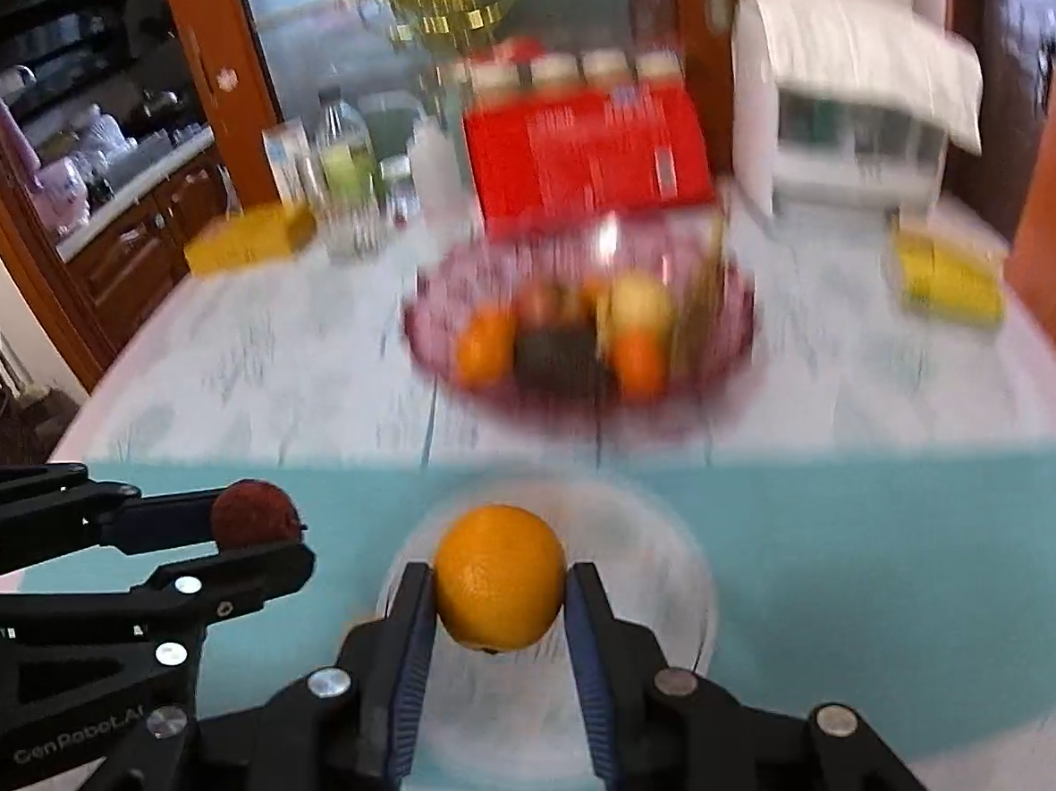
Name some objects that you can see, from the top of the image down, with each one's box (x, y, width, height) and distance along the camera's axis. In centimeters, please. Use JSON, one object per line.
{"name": "red box", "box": [464, 84, 250, 154], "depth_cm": 54.8}
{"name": "clear plastic bottle", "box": [314, 86, 63, 119], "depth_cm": 63.2}
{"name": "white bottle", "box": [408, 119, 67, 133], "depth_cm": 66.9}
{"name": "yellow box", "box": [184, 203, 133, 73], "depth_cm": 65.3}
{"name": "pink glass fruit bowl", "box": [404, 217, 351, 199], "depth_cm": 47.7}
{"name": "white plate", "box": [377, 475, 339, 316], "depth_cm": 27.2}

